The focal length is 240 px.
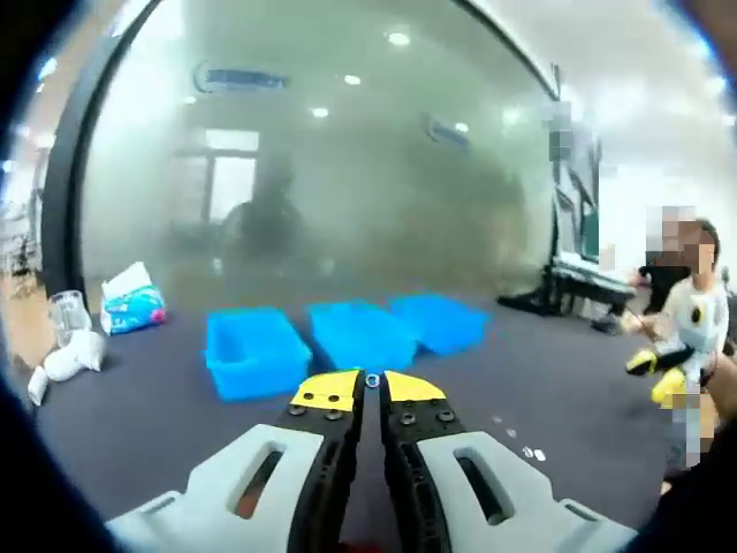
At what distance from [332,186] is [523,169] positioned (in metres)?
0.958

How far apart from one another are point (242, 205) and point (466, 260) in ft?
2.320

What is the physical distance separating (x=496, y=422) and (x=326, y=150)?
0.587 m

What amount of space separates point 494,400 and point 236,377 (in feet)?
0.990

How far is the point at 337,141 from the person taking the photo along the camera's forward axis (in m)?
0.516

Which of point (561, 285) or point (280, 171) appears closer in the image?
point (280, 171)

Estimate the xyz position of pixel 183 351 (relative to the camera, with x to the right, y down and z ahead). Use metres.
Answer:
(-0.292, 0.129, 0.268)

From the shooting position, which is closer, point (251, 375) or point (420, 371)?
point (251, 375)

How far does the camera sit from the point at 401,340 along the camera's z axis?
1.041 ft

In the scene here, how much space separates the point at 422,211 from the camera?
2.218ft

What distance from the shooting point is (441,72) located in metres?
0.629

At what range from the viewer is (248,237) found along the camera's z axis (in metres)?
0.457

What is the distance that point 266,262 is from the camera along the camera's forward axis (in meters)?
0.488

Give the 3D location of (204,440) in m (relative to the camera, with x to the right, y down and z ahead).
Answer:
(-0.158, 0.159, 0.138)

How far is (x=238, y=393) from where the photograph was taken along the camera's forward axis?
210 millimetres

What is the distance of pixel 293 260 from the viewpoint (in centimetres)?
51.8

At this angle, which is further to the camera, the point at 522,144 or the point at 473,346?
the point at 522,144
